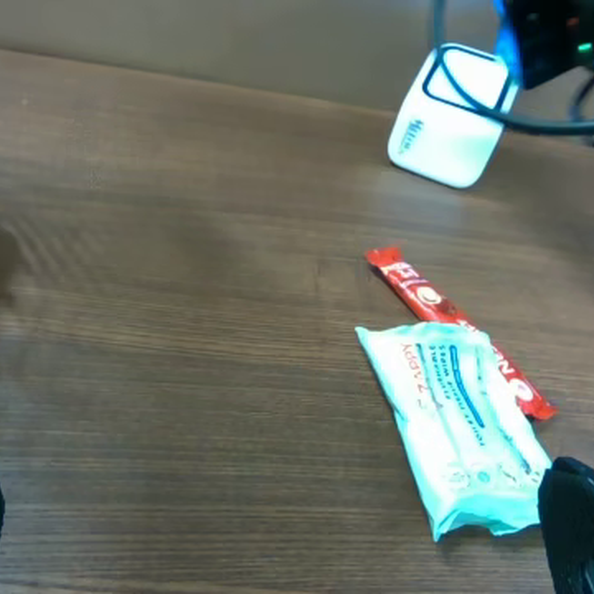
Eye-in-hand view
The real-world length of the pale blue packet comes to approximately 5 inches.
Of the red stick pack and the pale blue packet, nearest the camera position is the pale blue packet.
